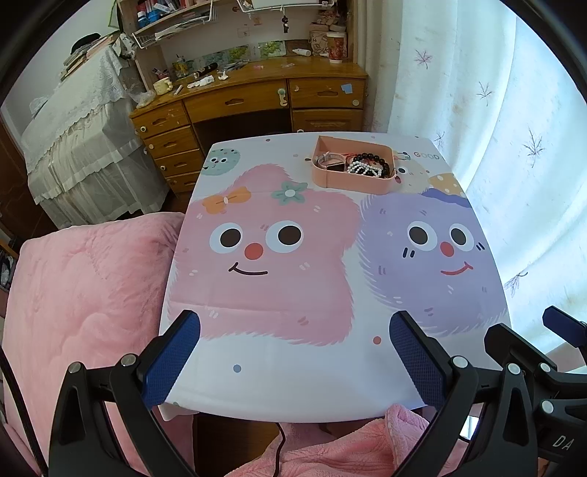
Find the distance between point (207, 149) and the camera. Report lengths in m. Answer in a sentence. The distance between the lens and point (207, 149) is 1.105 m.
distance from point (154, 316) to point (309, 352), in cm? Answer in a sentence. In the real scene, point (154, 316) and point (309, 352) are separated by 46.3 cm, point to point.
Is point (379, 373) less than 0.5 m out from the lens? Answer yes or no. yes
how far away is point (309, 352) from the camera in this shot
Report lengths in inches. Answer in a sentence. Point (309, 352) is at a depth of 12.0 in.
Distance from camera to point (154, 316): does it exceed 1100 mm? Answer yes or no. no
